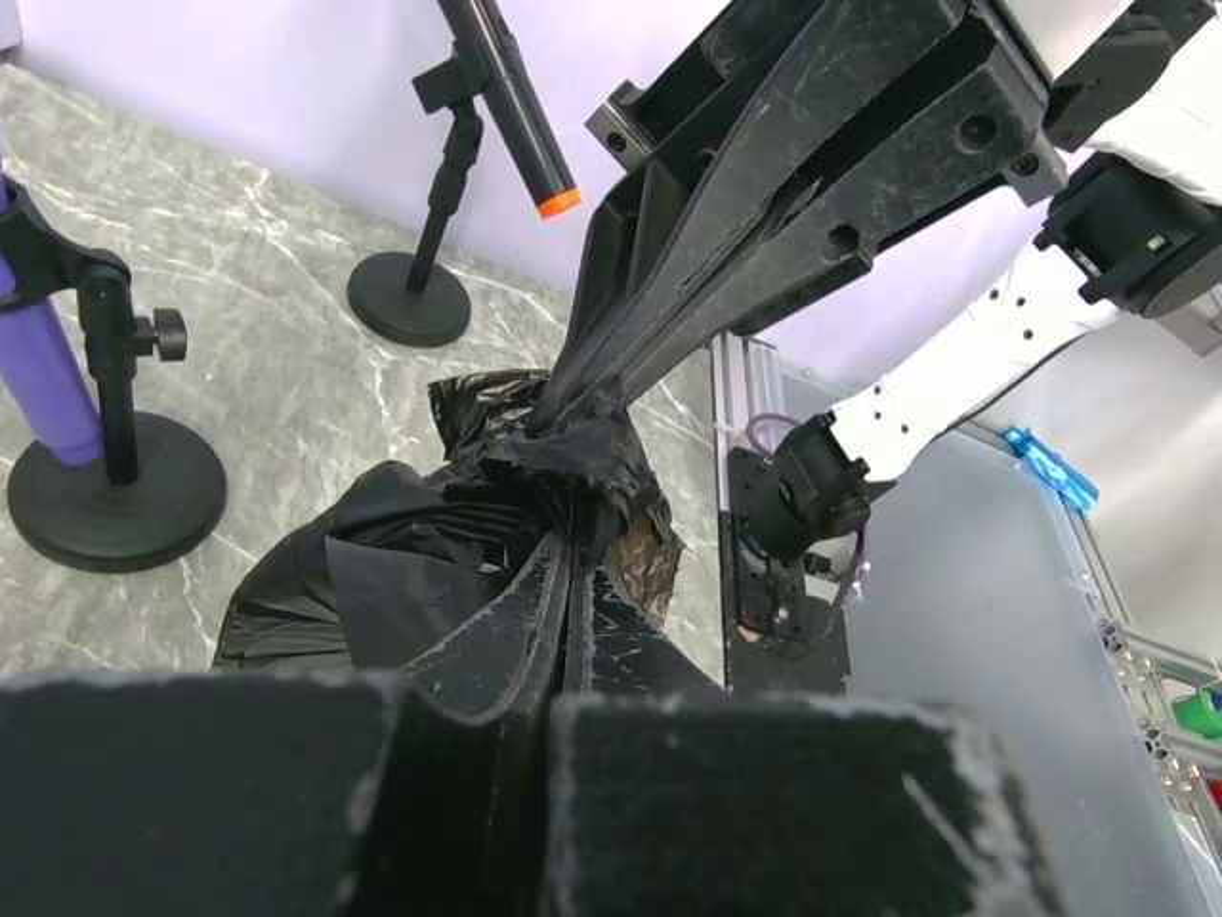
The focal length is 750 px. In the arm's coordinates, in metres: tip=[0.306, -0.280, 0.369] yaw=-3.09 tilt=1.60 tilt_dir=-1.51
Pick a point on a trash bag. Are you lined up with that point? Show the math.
Trash bag: at (367, 587)
Spot straight below the gripper: (578, 552)
Error right in the picture ≈ -0.037 m
Error up in the picture ≈ -0.008 m
Picture right, in the arm's axes = (cos(yaw), sin(yaw)) = (cos(-3.09), sin(-3.09)) = (-0.999, -0.052)
Picture up, in the arm's axes = (-sin(yaw), cos(yaw)) = (0.052, -0.999)
Move = error right · picture right + error up · picture up = -0.037 · (-0.999, -0.052) + (-0.008) · (0.052, -0.999) = (0.037, 0.010) m
Target = tip + move = (0.306, -0.280) + (0.037, 0.010) = (0.343, -0.270) m
Length of the move = √(0.037² + 0.010²) = 0.038 m
Lined up (within 0.02 m)? 0.038 ≥ 0.02, so no
